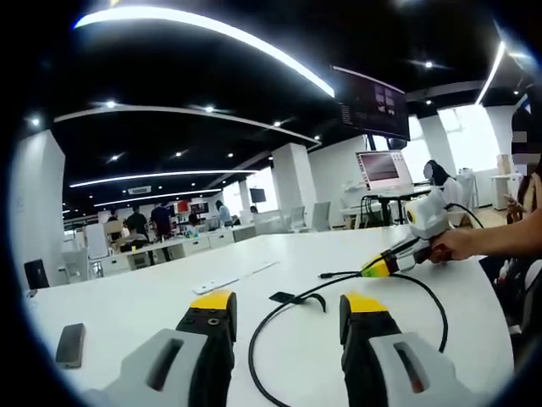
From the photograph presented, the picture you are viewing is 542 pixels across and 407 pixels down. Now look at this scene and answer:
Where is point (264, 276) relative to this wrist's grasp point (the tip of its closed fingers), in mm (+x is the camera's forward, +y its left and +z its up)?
(333, 53, -131)

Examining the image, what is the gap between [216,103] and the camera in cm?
254.8

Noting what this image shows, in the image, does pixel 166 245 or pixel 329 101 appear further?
pixel 329 101

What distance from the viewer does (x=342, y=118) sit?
71.0 centimetres

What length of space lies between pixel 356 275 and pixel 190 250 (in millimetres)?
2221

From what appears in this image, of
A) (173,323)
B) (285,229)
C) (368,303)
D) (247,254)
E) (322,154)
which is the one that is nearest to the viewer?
(368,303)

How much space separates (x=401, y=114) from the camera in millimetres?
813

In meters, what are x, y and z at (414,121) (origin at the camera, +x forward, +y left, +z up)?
(3.325, -3.351, 2.272)

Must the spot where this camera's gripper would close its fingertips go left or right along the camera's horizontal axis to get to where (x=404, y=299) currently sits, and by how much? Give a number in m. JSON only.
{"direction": "right", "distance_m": 0.186}

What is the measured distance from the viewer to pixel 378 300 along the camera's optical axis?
0.230 m

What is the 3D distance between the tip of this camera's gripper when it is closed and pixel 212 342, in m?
0.073

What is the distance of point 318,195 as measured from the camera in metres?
5.669

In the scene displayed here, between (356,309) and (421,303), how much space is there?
19.8cm

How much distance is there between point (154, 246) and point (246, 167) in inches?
173.48

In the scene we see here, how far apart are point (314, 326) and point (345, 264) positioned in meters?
0.245

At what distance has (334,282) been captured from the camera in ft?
1.072

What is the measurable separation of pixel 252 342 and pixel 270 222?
2421 millimetres

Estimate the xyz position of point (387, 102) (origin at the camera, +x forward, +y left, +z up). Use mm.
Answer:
(764, -582, 611)

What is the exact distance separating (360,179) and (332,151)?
1.272 m

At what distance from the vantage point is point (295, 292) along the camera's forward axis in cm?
33.8

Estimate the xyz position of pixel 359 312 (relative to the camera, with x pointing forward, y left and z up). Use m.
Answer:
(0.083, -0.042, -0.058)

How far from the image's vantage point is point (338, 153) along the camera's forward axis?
5.057m

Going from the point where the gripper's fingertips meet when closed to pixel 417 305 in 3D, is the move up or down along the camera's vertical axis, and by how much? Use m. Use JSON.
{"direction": "down", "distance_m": 0.088}

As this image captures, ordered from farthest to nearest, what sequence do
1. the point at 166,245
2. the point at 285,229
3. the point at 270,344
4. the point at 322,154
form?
the point at 322,154, the point at 285,229, the point at 166,245, the point at 270,344

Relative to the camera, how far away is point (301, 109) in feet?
11.040

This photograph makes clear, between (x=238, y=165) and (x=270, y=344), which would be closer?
(x=270, y=344)
